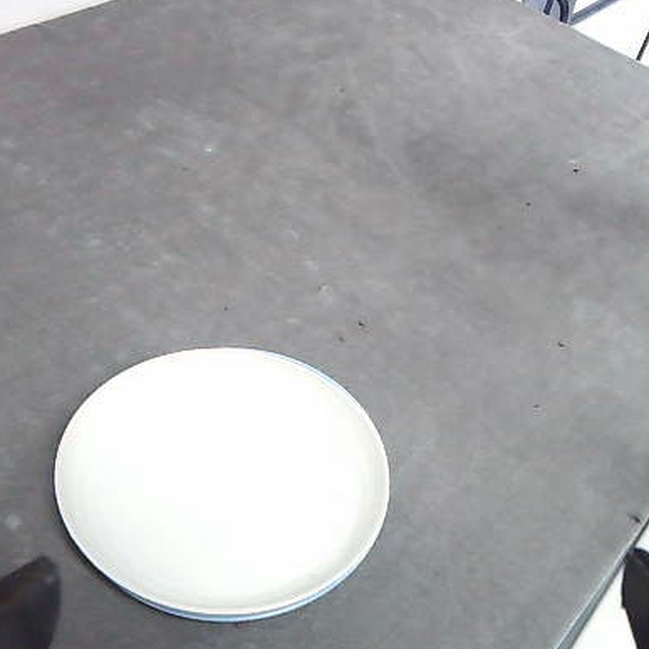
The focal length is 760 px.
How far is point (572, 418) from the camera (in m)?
0.579
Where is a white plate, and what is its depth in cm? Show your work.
Location: (223, 482)
Endpoints: (54, 484), (389, 484)
Apparent size = 389 - 54 = 335 px
Actual size: about 20.9 cm
Distance = focal length * actual size / apparent size = 760 * 20.9 / 335 = 47.4 cm
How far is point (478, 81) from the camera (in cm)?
88.4
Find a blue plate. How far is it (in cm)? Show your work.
Location: (200, 614)
Endpoints: (54, 484), (389, 484)
Apparent size = 389 - 54 = 335 px
Actual size: about 20.9 cm
Distance = focal length * actual size / apparent size = 760 * 20.9 / 335 = 47.4 cm
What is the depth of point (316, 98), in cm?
81.4
